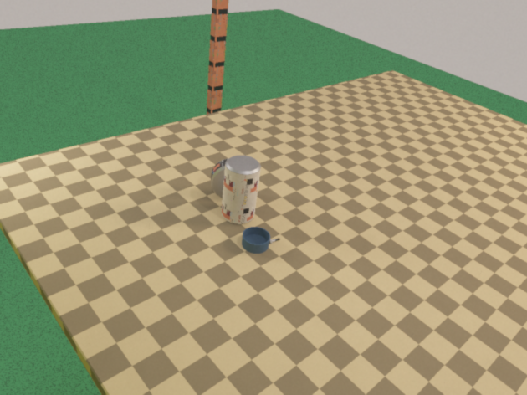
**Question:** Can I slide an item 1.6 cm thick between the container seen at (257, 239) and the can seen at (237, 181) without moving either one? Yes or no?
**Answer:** yes

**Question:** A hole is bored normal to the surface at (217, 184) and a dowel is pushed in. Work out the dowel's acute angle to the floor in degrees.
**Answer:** about 0 deg

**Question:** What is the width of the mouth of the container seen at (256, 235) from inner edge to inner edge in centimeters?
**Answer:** about 4.8 cm

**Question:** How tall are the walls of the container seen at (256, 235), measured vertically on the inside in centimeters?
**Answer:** about 1.7 cm

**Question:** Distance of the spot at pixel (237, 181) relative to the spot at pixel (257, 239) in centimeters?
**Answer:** about 11.6 cm

